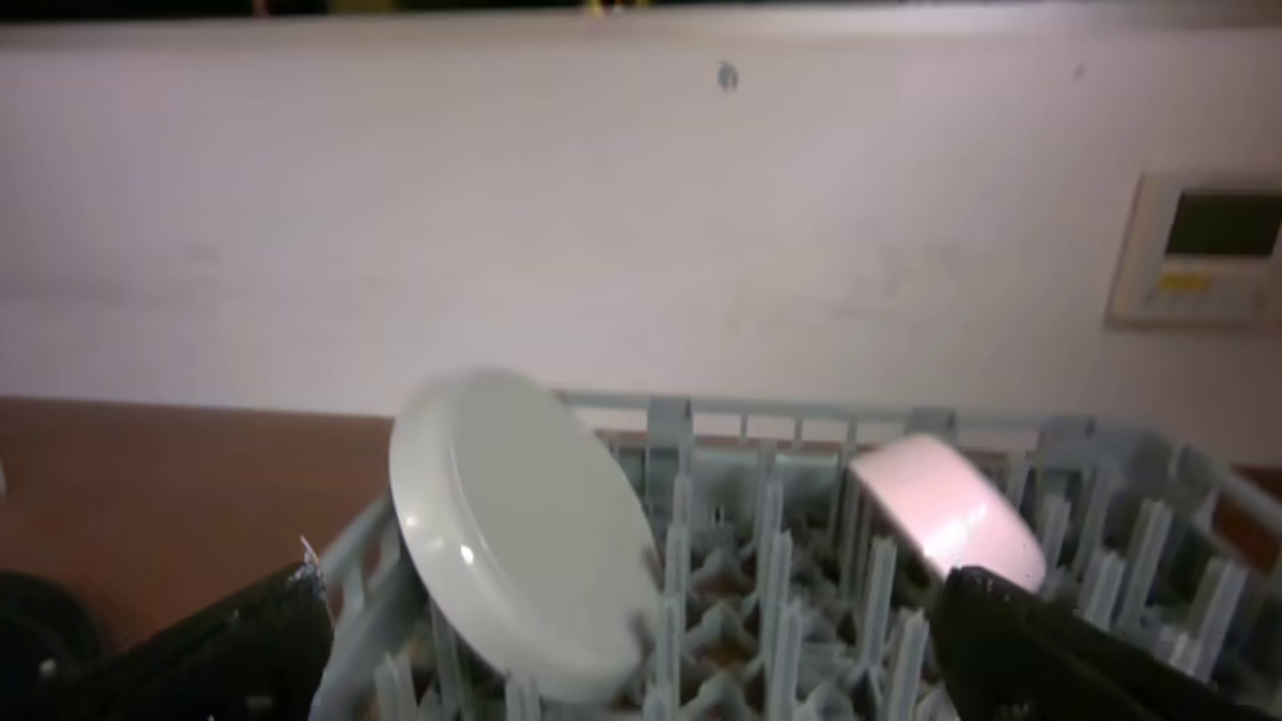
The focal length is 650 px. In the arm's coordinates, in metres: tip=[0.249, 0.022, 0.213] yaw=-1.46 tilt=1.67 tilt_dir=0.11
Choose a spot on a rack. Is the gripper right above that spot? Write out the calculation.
Rack: at (690, 433)
Spot straight below the gripper: below the image
Offset right in the image ≈ 0.039 m
Offset up in the image ≈ 0.358 m
Image right, in the arm's axes = (cos(yaw), sin(yaw)) = (cos(-1.46), sin(-1.46)) = (0.111, -0.994)
Image up, in the arm's axes = (-sin(yaw), cos(yaw)) = (0.994, 0.111)
Move = offset right × image right + offset up × image up = 0.039 × (0.111, -0.994) + 0.358 × (0.994, 0.111) = (0.360, 0.001) m
Goal = tip + move = (0.249, 0.022) + (0.360, 0.001) = (0.609, 0.023) m
Length of the move = √(0.360² + 0.001²) = 0.360 m
Lined up (within 0.02 m)? 0.360 ≥ 0.02, so no
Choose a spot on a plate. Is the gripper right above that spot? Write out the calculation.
Plate: at (525, 531)
Spot straight below the gripper: below the image
Offset right in the image ≈ -0.049 m
Offset up in the image ≈ 0.172 m
Image right, in the arm's axes = (cos(yaw), sin(yaw)) = (cos(-1.46), sin(-1.46)) = (0.111, -0.994)
Image up, in the arm's axes = (-sin(yaw), cos(yaw)) = (0.994, 0.111)
Move = offset right × image right + offset up × image up = -0.049 × (0.111, -0.994) + 0.172 × (0.994, 0.111) = (0.166, 0.068) m
Goal = tip + move = (0.249, 0.022) + (0.166, 0.068) = (0.415, 0.090) m
Length of the move = √(0.166² + 0.068²) = 0.179 m
Lined up (within 0.02 m)? 0.179 ≥ 0.02, so no
